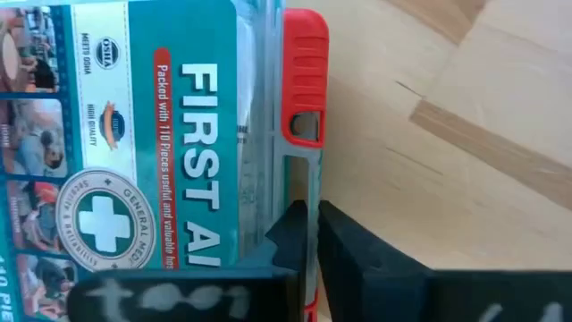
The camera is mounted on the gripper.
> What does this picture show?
It shows a first aid kit in a clear case on a wood-look surface, with a black gripper at its edge.
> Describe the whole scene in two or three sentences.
A clear plastic case with a teal first aid label and red latch parts sits on the left, on a light wood-look surface. The label has a white cross, small photos and text saying it is packed with 110 pieces. Black gripper fingers reach in from the bottom edge, close to the side of the case.
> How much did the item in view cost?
I can't tell its price from the photo.
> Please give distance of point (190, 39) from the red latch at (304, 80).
Around 34mm, point to point.
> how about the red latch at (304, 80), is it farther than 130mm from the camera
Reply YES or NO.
NO
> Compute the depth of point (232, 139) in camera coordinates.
84mm.
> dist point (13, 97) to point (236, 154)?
My estimate is 76mm.
